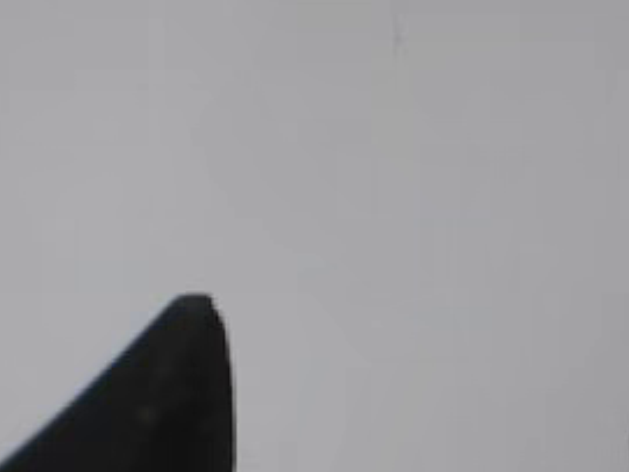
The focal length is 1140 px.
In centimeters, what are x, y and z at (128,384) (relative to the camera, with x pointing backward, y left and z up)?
(-10.0, 1.5, -1.2)

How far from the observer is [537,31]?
0.445 meters

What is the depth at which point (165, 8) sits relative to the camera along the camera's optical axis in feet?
1.548

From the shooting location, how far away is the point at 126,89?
1.474ft

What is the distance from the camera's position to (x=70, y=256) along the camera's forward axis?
0.409 metres

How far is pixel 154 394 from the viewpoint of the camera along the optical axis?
98mm

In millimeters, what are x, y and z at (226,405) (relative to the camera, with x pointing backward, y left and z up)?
(-119, 9, -17)

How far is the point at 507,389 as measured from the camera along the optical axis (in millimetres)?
363

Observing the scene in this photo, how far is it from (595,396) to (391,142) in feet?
0.400

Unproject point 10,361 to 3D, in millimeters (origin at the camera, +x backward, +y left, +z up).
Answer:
(-390, 97, -40)

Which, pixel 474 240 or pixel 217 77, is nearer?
pixel 474 240

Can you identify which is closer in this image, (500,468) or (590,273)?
(500,468)

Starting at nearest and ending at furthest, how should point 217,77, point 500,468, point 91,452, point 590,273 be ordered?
point 91,452, point 500,468, point 590,273, point 217,77

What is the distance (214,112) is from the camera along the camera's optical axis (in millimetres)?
438

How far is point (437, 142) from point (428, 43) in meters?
0.051

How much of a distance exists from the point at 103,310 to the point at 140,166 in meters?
0.060

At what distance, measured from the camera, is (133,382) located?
0.329 feet

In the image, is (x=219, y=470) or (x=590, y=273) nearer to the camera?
(x=219, y=470)

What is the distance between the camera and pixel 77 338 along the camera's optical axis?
39.1 centimetres

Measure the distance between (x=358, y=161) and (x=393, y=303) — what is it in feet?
0.200

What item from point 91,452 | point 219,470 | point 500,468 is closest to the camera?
point 91,452

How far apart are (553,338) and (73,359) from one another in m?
0.156

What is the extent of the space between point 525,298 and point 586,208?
0.141 ft
